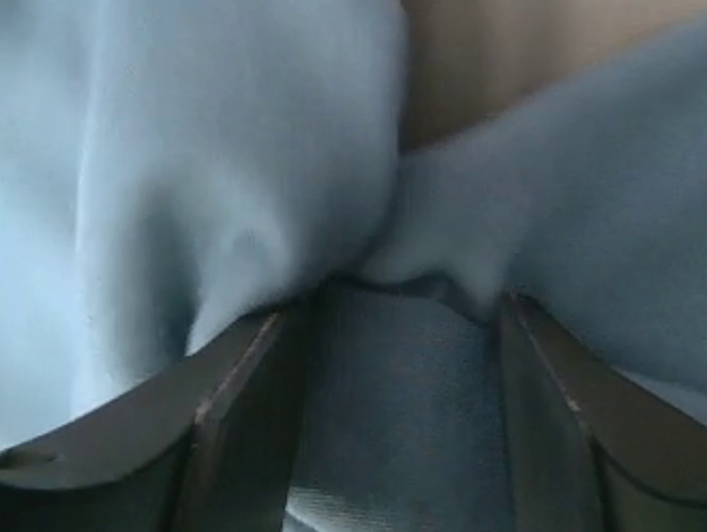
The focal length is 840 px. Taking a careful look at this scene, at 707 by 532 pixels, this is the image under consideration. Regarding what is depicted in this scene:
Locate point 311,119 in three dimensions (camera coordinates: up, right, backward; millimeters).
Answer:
(24, -7, -135)

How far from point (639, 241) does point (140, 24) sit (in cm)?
8.9

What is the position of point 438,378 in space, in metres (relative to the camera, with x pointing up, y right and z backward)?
(-0.019, 0.015, -0.146)

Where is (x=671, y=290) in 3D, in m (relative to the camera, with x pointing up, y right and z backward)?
(-0.004, 0.050, -0.130)

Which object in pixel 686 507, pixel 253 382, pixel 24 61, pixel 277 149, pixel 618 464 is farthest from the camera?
pixel 24 61

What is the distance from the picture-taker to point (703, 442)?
0.274 feet

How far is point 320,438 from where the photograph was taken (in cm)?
15.0

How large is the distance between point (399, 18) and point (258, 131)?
1.17 inches

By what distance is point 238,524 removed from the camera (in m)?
0.105

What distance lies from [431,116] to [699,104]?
0.154 feet

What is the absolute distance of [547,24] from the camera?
0.131 metres

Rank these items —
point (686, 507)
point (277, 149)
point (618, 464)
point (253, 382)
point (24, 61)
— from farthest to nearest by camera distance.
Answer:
1. point (24, 61)
2. point (277, 149)
3. point (253, 382)
4. point (618, 464)
5. point (686, 507)

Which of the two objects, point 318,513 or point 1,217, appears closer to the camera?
point 318,513

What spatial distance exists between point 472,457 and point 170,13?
0.297 ft

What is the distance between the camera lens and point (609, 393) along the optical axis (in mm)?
99

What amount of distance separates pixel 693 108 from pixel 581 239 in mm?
26

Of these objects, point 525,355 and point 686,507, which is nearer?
point 686,507

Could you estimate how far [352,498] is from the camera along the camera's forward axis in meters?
0.149

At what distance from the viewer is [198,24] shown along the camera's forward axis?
0.449 ft

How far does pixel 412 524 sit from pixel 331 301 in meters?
0.041

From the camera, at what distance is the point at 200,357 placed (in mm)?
114

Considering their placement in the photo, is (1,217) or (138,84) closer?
(138,84)

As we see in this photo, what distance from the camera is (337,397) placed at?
0.149 metres
